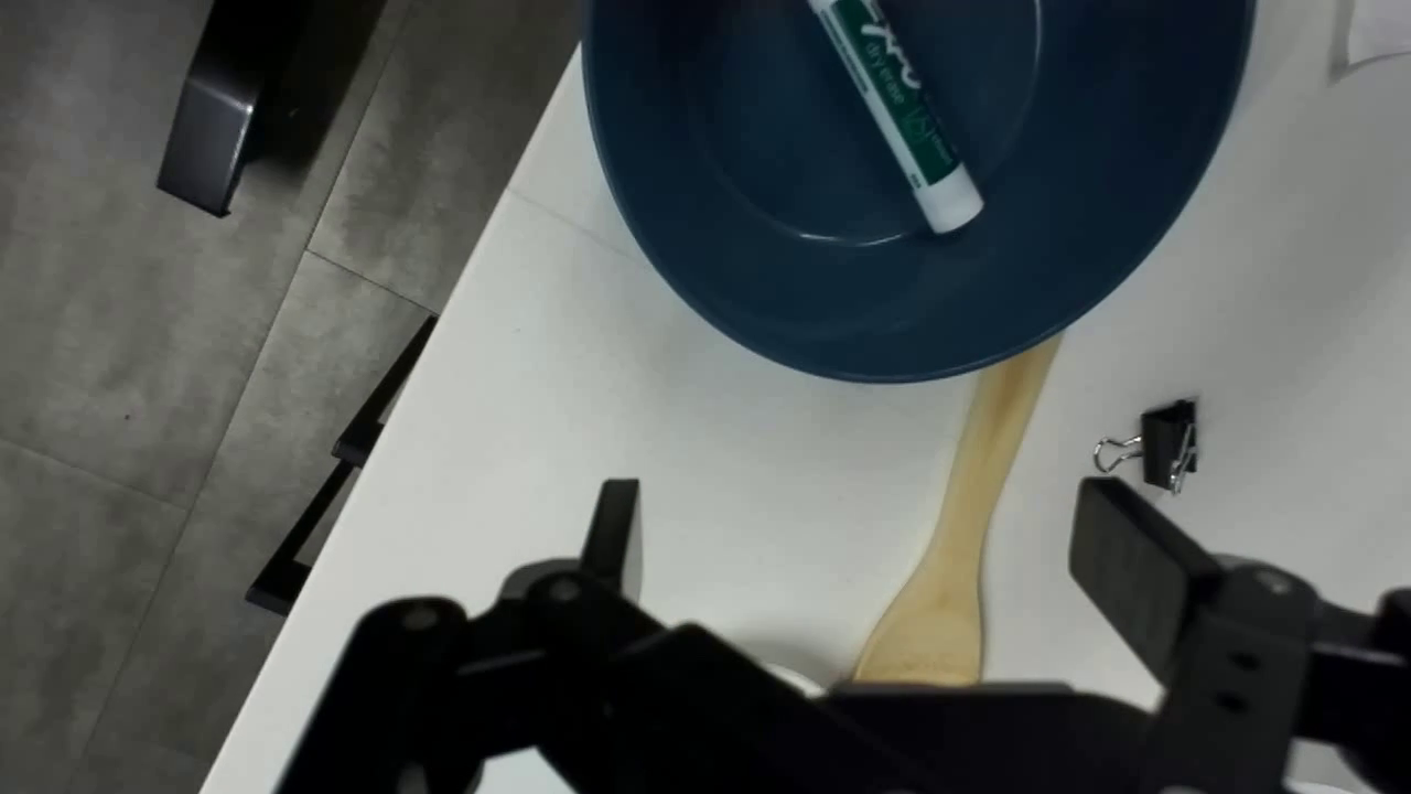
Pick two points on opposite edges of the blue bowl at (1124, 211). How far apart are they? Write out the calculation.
Physical size ≈ 15.8 cm
Edge pixels: (612, 191), (1193, 191)
Size in the image = 1193 - 612 = 581 px
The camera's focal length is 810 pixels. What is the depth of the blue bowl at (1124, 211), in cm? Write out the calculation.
Distance = focal length · physical size / size in the image = 810 · 15.8 / 581 = 22.0 cm
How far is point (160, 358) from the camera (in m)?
1.110
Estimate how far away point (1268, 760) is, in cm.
7.4
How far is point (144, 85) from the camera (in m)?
0.978
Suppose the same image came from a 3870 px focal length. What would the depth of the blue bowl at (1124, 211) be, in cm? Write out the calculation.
Distance = focal length · physical size / size in the image = 3870 · 15.8 / 581 = 105.2 cm
